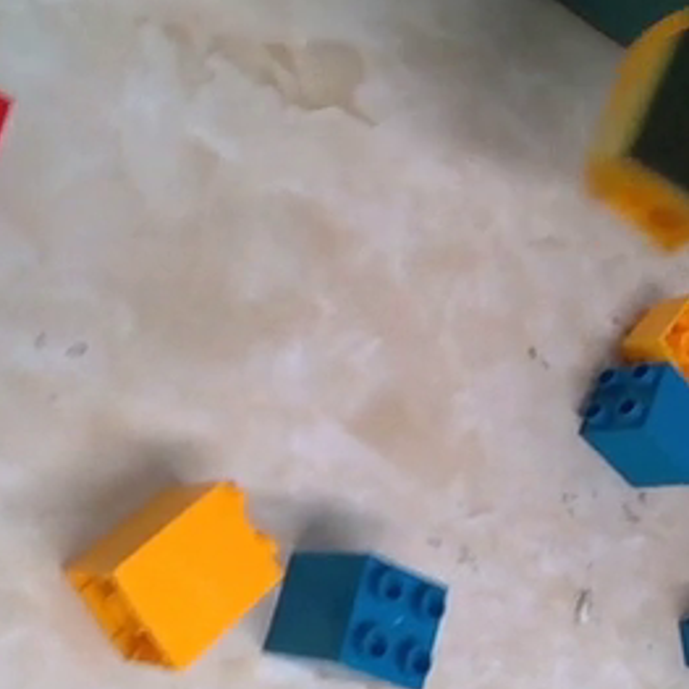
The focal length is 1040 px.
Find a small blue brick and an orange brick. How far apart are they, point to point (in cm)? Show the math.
Small blue brick: pixel (357, 611), depth ~ 28.0 cm
Orange brick: pixel (189, 564), depth ~ 25.8 cm
Difference in the image plane ~ 4.4 cm
Depth difference = 28.0 - 25.8 = 2.2 cm
Straight-line distance = sqrt(difference in the image plane**2 + depth difference**2) = sqrt(4.4**2 + 2.2**2) = 4.9 cm
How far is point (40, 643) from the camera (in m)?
0.264
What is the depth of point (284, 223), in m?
0.323
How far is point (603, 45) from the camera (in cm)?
43.1
